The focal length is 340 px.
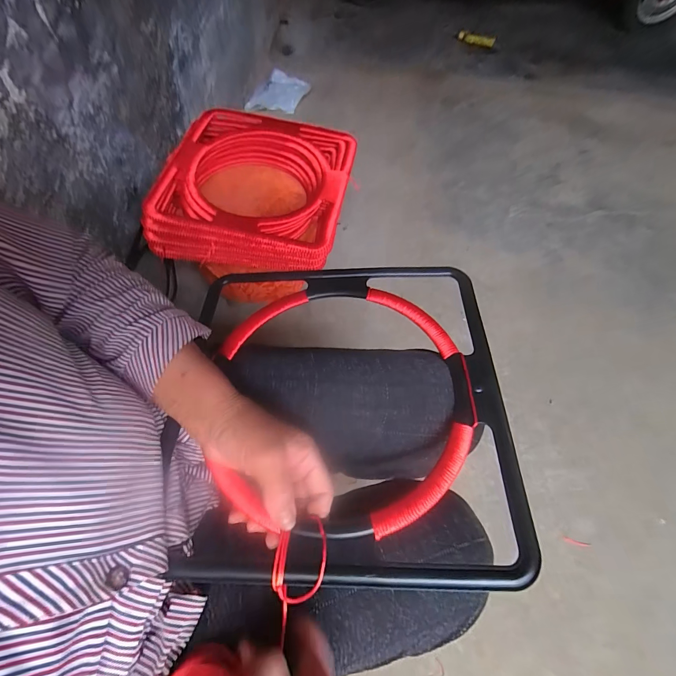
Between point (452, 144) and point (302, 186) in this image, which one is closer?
point (302, 186)

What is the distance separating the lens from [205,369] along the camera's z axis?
30.0cm

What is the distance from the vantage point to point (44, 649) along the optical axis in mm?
242

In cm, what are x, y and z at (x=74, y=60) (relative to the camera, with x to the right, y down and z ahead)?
(-42.1, -44.3, 53.9)

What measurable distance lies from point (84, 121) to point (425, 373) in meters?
0.701

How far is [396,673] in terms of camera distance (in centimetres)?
58.1

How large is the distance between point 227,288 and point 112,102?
404mm

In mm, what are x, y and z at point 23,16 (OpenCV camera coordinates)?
(-433, -442, 464)

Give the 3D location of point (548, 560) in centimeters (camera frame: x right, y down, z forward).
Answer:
(40.0, 42.1, 63.9)

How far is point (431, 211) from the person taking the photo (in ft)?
3.687

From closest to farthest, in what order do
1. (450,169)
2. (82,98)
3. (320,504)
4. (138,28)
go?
1. (320,504)
2. (82,98)
3. (138,28)
4. (450,169)

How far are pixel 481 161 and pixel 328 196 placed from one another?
2.902 ft

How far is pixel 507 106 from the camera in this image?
138.4cm

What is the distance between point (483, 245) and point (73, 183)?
3.354 ft

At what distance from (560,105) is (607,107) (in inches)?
7.00

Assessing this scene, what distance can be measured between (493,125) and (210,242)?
1272 millimetres

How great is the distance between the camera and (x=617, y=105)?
1.394m

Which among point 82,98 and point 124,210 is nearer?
point 82,98

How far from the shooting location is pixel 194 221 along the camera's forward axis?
0.581 metres

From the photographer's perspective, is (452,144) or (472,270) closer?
(472,270)

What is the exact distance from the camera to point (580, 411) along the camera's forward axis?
0.792 metres

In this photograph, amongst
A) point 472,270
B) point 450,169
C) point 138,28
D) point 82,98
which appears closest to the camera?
point 82,98

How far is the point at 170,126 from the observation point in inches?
32.93
